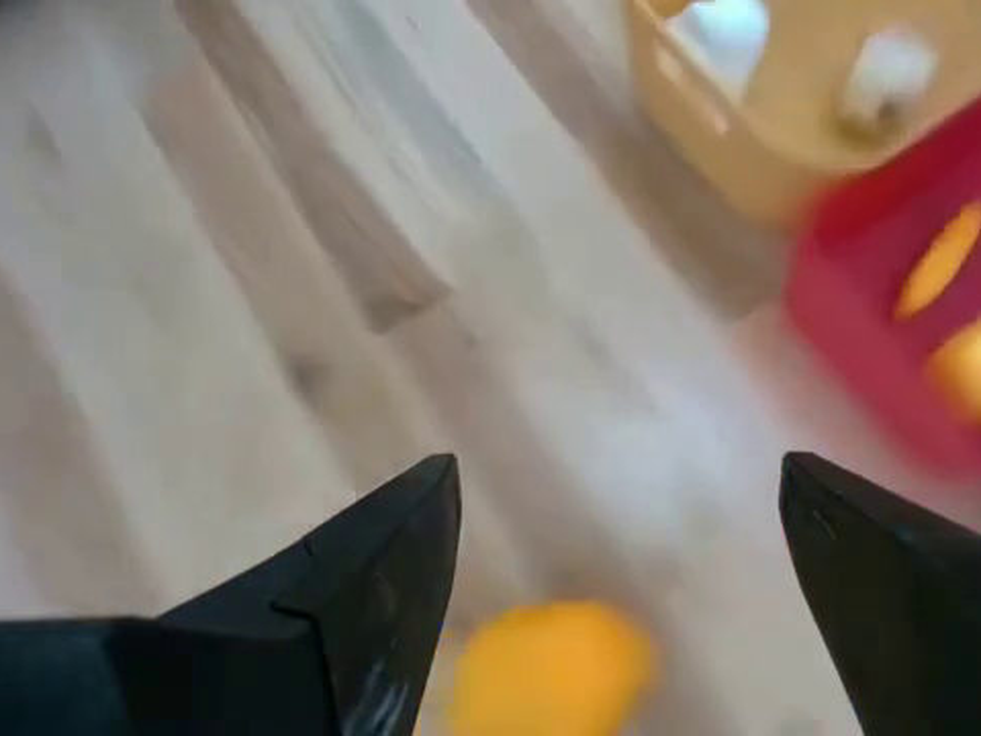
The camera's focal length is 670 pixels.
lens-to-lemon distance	218 mm
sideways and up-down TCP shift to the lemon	Left by 14 mm / down by 115 mm
